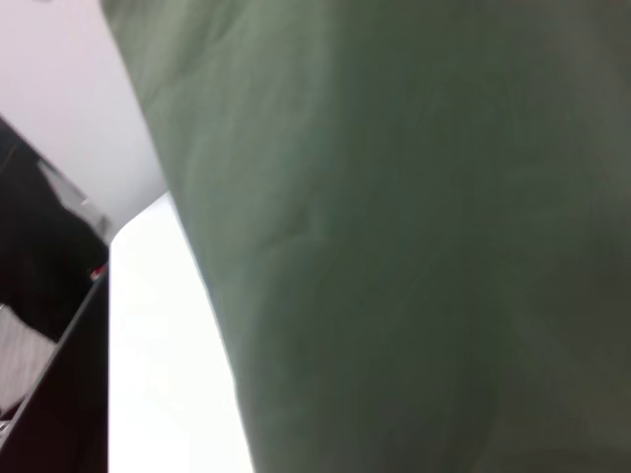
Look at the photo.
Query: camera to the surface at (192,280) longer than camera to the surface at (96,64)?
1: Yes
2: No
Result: 2: No
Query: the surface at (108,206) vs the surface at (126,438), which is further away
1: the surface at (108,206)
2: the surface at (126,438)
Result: 1: the surface at (108,206)
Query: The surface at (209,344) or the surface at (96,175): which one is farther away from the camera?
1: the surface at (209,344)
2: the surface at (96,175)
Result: 2: the surface at (96,175)
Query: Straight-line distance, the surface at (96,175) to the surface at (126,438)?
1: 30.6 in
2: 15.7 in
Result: 2: 15.7 in
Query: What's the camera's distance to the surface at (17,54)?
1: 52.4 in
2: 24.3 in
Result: 2: 24.3 in
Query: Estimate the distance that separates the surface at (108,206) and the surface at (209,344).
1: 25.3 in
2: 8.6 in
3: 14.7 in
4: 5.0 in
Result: 3: 14.7 in
